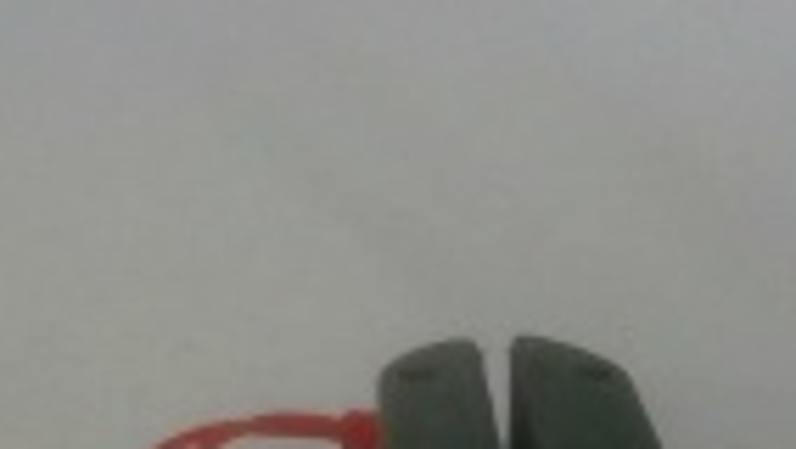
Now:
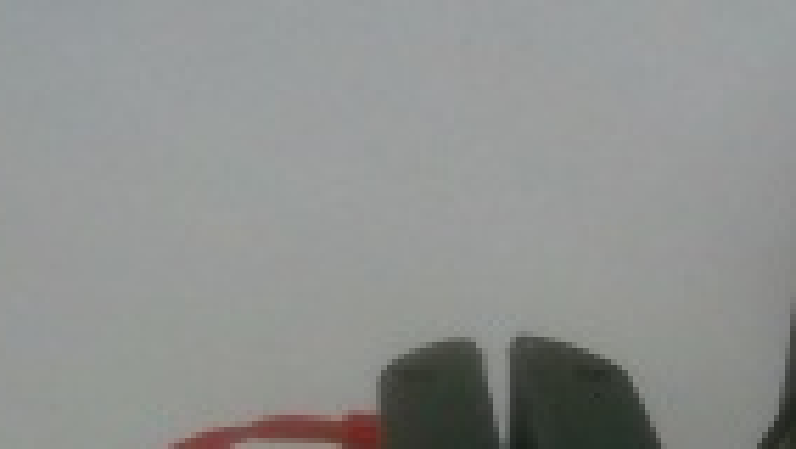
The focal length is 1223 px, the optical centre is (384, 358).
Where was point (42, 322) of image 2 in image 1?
out of view
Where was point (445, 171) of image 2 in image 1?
out of view
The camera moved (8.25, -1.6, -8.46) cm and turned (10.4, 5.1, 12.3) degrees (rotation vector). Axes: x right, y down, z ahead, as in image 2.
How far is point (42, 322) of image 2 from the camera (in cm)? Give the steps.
In image 1: out of view, so can't triangulate
Depth by eye ≈ 27.8 cm
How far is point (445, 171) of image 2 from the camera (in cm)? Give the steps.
In image 1: out of view, so can't triangulate
Depth by eye ≈ 29.2 cm
